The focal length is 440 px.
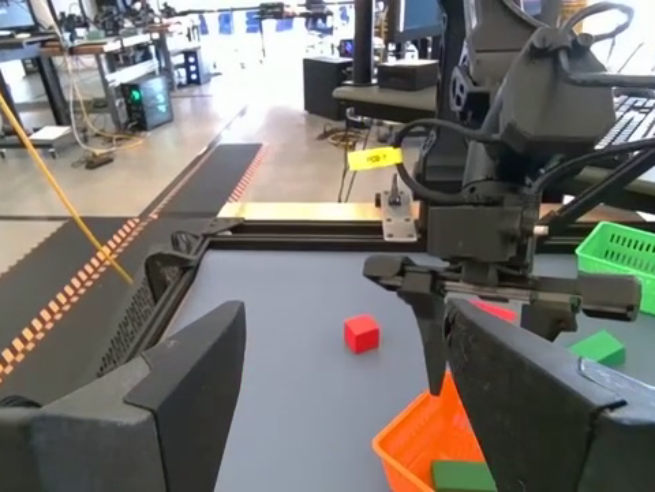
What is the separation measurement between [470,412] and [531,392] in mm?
24

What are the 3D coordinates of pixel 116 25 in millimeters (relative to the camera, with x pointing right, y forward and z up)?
(-2114, 4300, 2209)

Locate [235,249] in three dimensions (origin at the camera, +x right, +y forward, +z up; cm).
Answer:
(-15.0, 70.8, -0.6)

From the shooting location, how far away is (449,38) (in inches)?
22.07

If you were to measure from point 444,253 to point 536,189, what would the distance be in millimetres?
74

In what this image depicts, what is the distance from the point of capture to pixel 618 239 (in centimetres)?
63.6

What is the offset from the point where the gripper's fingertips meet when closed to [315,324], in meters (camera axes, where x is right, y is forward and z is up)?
(-0.019, 0.441, -0.078)

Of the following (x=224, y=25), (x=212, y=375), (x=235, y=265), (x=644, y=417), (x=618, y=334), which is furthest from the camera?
(x=224, y=25)

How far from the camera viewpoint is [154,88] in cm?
437.7

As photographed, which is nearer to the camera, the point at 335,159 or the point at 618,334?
the point at 618,334

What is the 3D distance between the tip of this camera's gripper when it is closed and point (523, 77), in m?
0.222

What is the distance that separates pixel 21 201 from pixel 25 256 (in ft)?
2.823

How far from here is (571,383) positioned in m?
0.066

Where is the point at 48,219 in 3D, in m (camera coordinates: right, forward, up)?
(-1.774, 2.696, 0.169)

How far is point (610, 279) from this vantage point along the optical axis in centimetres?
27.9

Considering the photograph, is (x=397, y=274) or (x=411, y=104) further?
(x=411, y=104)

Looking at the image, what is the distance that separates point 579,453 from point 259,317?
52.0 cm

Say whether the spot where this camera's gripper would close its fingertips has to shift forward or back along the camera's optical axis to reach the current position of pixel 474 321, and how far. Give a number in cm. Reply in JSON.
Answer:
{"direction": "back", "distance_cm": 1.8}

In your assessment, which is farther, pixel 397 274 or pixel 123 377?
pixel 397 274

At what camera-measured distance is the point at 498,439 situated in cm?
8.3

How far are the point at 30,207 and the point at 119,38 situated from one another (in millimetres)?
2217

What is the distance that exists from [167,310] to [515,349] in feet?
1.784

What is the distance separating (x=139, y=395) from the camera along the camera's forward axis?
2.44 inches

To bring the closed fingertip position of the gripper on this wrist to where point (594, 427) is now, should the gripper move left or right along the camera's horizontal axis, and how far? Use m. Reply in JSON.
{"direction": "right", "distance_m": 0.031}

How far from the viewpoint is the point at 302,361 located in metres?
0.496

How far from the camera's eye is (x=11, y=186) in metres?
3.190

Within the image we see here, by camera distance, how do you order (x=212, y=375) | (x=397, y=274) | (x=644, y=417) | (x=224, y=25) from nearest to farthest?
(x=644, y=417) → (x=212, y=375) → (x=397, y=274) → (x=224, y=25)
